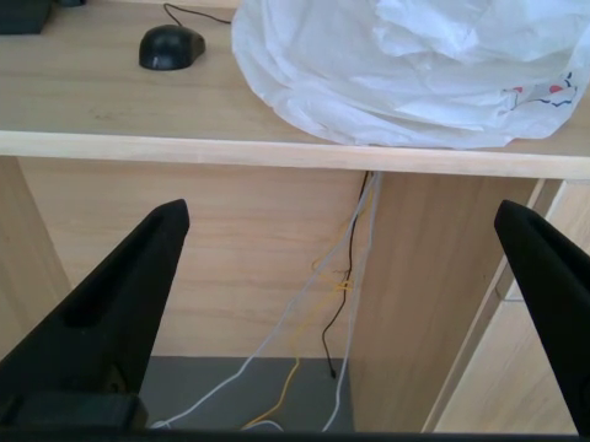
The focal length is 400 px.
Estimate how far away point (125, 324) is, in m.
0.085
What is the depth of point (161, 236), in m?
0.109
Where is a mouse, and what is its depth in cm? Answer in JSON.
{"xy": [172, 46], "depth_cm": 37.8}
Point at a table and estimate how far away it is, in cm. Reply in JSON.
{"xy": [46, 91], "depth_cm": 32.1}
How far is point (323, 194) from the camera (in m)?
0.783
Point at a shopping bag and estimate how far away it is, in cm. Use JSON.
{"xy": [427, 62], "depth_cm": 21.9}
